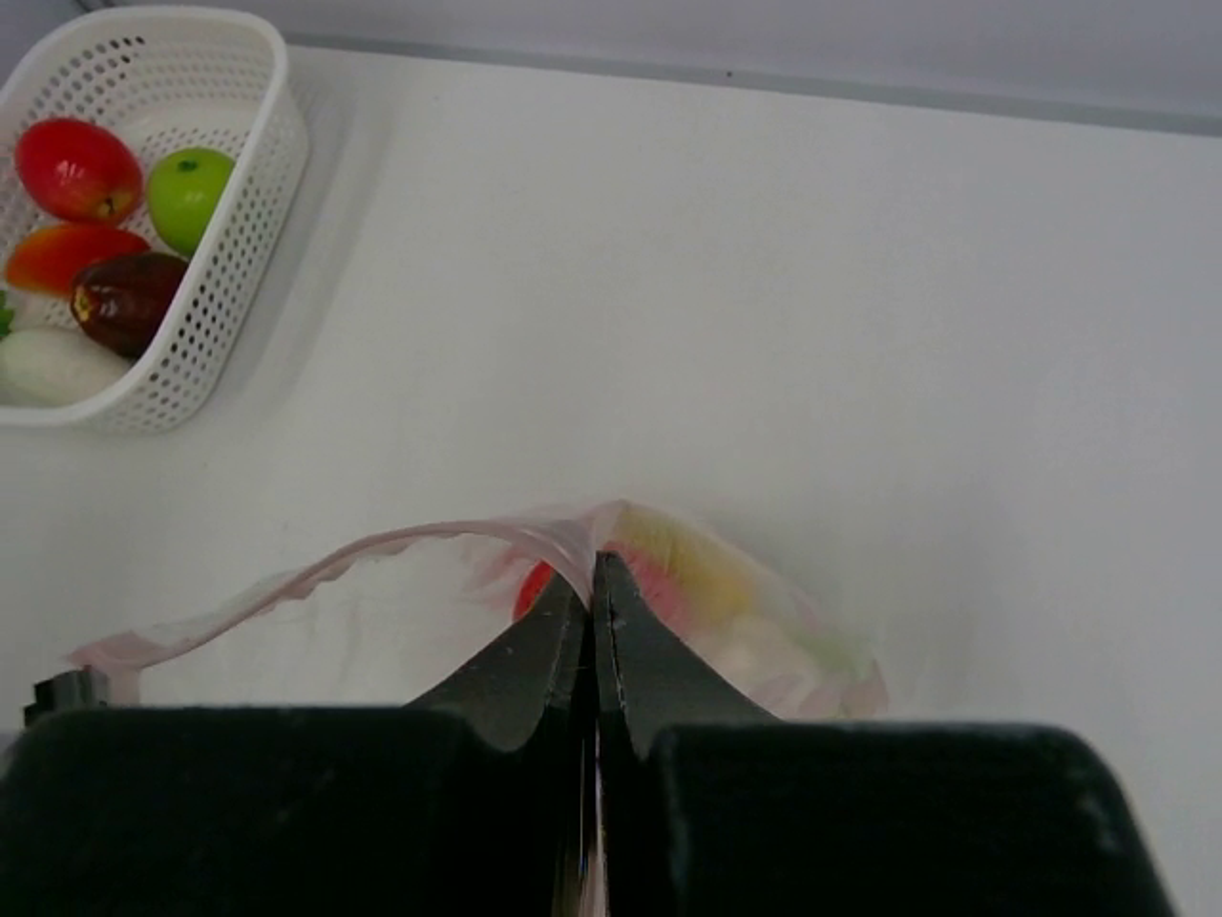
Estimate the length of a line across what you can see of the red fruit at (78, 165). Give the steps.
Physical size ≈ 7.5 cm
Endpoints: (78, 121), (78, 220)
Size in the image = 220 − 121 = 99 px
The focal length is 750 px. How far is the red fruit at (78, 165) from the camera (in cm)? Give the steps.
Depth = focal length × physical size / size in the image = 750 × 7.5 / 99 = 56.8 cm
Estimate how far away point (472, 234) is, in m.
0.579
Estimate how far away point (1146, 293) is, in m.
0.485
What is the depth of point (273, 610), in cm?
44.3
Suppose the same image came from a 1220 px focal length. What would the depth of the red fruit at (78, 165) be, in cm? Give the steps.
Depth = focal length × physical size / size in the image = 1220 × 7.5 / 99 = 92.4 cm
